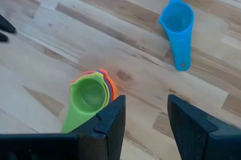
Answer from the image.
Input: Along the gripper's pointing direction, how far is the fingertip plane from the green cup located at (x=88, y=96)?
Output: About 153 millimeters along the axis.
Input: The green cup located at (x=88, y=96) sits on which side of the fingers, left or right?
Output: Left, no doubt.
